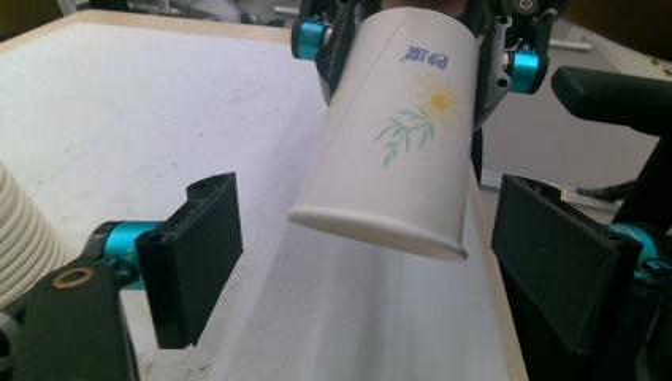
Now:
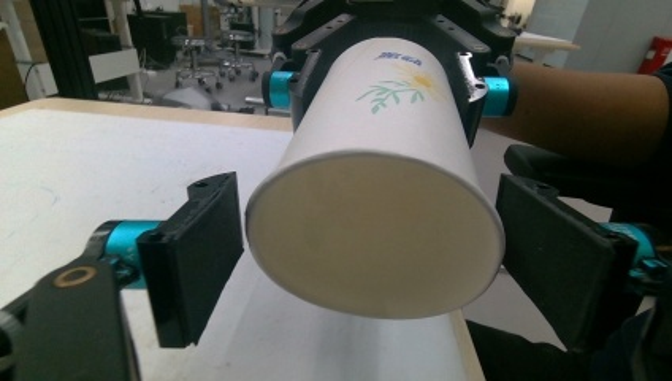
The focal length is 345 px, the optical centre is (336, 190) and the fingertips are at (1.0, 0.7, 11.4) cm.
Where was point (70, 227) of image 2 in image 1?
[139, 140]
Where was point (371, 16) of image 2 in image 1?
out of view
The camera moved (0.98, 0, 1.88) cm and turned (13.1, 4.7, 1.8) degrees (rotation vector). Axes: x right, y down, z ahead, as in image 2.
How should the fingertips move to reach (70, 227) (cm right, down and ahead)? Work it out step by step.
Match in image 1: (139, 140)
Lens distortion: small
Without the rotation = (139, 140) rotated by (-13.1, -4.7, -1.8) degrees = (100, 226)
Shift in x = 100 − 70 = 30 px
Pixels from centre = 100 − 336 = -236 px
Depth = (focal length × move right − pixels from centre × move ahead) / shift = (345 × 0.98 − (-236) × 1.88) / 30 = (338.1 − (-443.68)) / 30 = 781.78 / 30 = 26.1 cm
Right of the camera ≈ -20.3 cm
Down from the camera ≈ 2.9 cm
From the fingertips = (right, down, depth) − fingertips = (-20.3, 2.9, 26.1) − (1.0, 0.7, 11.4) = (-21.3, 2.2, 14.7) cm
Is that point where the fingertips would close? no
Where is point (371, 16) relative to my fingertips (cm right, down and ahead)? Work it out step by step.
Match in image 1: out of view, so can't triangulate
Depth ≈ 17.9 cm
Right of the camera = (x − centre x) × depth / focal length = (371 − 336) × 17.9 / 345 = 1.8 cm
Down from the camera = (y − centre y) × depth / focal length = (16 − 190) × 17.9 / 345 = -9.0 cm
From the fingertips = (right, down, depth) − fingertips = (1.8, -9.0, 17.9) − (1.0, 0.7, 11.4) = (0.8, -9.7, 6.5) cm
Is that point where the fingertips would close? no
